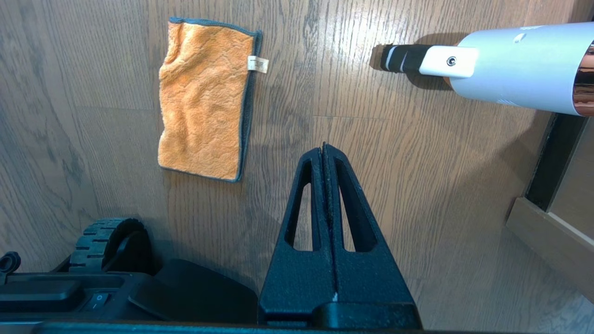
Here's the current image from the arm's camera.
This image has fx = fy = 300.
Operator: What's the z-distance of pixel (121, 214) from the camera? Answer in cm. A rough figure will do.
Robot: Estimated at 55 centimeters.
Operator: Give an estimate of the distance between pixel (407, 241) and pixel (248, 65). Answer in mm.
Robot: About 410 millimeters, straight-line.
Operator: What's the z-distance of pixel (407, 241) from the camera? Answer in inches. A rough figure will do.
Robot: Somewhere near 22 inches.
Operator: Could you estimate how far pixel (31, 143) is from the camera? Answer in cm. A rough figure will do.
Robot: Approximately 50 centimeters.
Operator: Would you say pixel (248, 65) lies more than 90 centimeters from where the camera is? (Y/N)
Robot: N
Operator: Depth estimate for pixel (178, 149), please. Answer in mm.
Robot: Maybe 484 millimeters.
